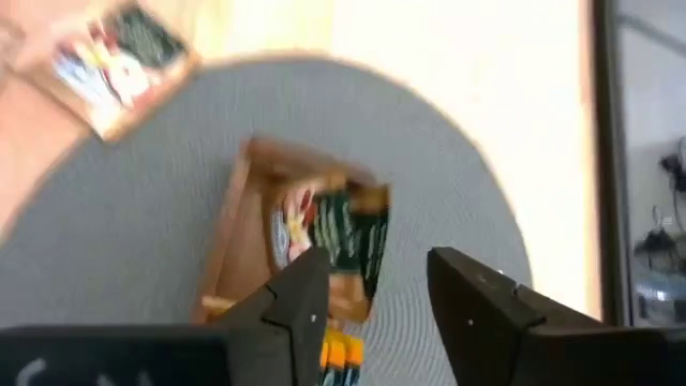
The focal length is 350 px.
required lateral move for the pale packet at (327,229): left
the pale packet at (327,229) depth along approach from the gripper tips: 6.5 cm
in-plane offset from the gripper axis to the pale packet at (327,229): 1.9 cm left; 2.4 cm down
